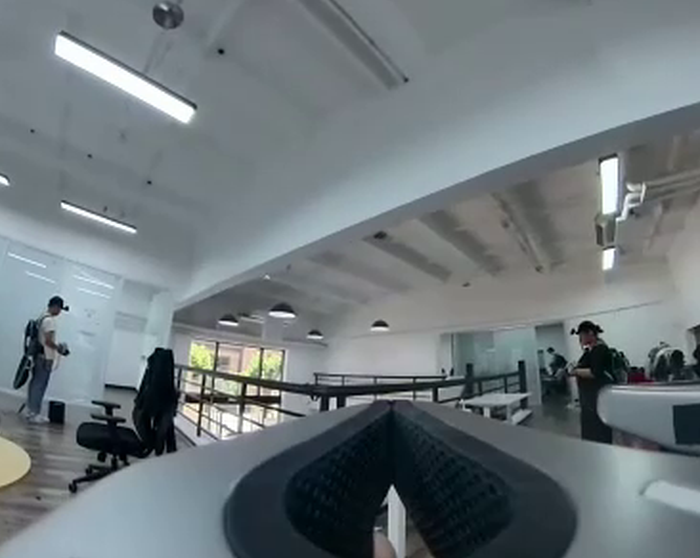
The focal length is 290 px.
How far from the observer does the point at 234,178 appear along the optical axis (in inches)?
450.02

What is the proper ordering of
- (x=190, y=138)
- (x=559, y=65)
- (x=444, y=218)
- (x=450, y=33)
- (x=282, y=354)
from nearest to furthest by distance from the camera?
(x=559, y=65)
(x=450, y=33)
(x=190, y=138)
(x=444, y=218)
(x=282, y=354)

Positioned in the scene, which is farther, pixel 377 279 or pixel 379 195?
pixel 377 279

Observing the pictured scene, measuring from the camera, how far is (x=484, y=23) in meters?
4.516

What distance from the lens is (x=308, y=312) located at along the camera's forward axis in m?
20.891

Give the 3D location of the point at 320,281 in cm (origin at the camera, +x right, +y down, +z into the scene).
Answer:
(-208.4, 20.0, 2032.7)

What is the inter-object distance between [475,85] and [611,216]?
7.734 meters

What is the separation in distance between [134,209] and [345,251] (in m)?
11.744

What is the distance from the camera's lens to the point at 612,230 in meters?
8.340

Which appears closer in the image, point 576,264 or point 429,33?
point 429,33

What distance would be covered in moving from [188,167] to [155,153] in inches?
55.19

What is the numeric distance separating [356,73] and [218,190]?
326.70 inches

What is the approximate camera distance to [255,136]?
30.198ft

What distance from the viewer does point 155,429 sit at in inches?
221.05

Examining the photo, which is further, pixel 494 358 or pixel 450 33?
pixel 494 358

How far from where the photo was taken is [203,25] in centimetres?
550.9

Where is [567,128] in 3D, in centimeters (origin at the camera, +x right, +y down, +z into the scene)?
(318.0, -227.7, 323.3)

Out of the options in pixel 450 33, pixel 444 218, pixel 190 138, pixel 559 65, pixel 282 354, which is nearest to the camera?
pixel 559 65

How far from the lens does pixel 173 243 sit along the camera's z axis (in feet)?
49.680

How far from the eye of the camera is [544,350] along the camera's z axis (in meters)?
15.289

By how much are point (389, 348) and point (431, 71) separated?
18102 mm

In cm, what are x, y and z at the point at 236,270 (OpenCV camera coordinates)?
(-411.8, -29.4, 1029.3)

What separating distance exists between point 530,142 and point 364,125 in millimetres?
4369
